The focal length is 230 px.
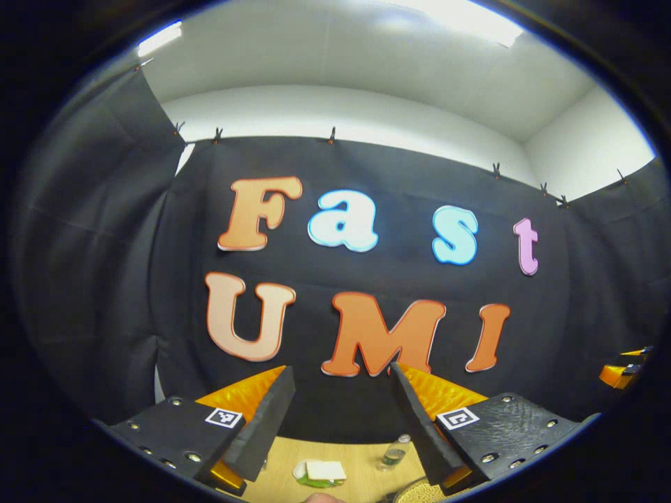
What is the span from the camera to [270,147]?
76.5 cm

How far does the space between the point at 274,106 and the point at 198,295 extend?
3.498ft

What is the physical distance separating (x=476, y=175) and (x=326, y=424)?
1286 millimetres

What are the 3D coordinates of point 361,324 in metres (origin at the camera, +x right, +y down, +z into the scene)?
(0.072, 0.237, 0.604)

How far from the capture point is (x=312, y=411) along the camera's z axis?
0.53 meters

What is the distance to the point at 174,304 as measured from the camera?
0.57 meters

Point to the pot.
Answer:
(416, 493)

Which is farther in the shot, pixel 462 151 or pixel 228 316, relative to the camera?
pixel 462 151

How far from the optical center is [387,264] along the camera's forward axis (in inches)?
26.02

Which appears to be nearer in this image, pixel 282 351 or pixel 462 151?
pixel 282 351

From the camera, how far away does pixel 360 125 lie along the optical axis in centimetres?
93.7

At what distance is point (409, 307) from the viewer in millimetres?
626

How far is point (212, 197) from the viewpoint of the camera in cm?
69.3

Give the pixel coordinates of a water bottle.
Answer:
(393, 454)

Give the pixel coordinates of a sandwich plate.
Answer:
(321,471)

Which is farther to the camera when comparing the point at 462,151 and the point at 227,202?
the point at 462,151

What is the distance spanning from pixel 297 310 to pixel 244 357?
0.768ft

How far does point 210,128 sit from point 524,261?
1.63 meters

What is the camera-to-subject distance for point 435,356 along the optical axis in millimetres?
579

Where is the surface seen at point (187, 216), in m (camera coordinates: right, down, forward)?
(-0.517, -0.139, 0.651)
